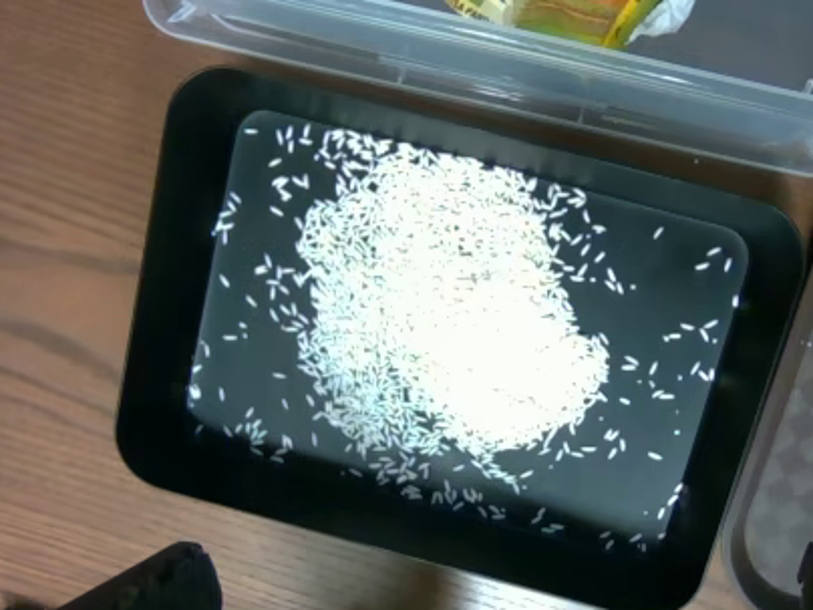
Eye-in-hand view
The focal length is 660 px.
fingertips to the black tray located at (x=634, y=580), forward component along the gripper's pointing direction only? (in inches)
The black tray located at (x=634, y=580) is 6.3 inches ahead.
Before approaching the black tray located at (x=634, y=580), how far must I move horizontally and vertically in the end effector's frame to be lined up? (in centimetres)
The sideways and vertical offset from the gripper's axis to the black tray located at (x=634, y=580) is 6.3 centimetres to the right and 16.8 centimetres down.
